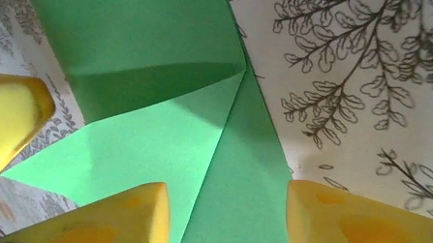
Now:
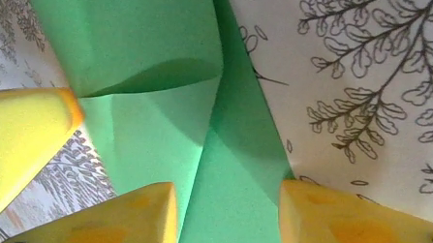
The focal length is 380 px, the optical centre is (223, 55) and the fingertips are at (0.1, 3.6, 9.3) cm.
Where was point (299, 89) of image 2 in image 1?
[274, 82]
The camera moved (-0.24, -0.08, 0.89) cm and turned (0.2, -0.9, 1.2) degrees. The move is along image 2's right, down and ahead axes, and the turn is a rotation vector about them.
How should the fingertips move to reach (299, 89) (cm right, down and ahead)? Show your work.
Same point in image 1: (274, 82)
Lens distortion: small
Corrected for the turn = (274, 82) rotated by (-0.2, 0.9, -1.2) degrees = (281, 82)
Shift in x = 281 − 299 = -18 px
Pixels from centre = 281 − 223 = 58 px
Depth = (focal length × move right − pixels from centre × move ahead) / shift = (380 × (-0.24) − 58 × 0.89) / (-18) = (-91.2 − 51.62) / (-18) = -142.82 / (-18) = 7.9 cm
Right of the camera = (x − centre x) × depth / focal length = (299 − 223) × 7.9 / 380 = 1.6 cm
Down from the camera = (y − centre y) × depth / focal length = (89 − 55) × 7.9 / 380 = 0.7 cm
Offset = (right, down, depth) − fingertips = (1.6, 0.7, 7.9) − (0.1, 3.6, 9.3) = (1.5, -2.9, -1.4) cm
Would closing now pinch that exact spot? no
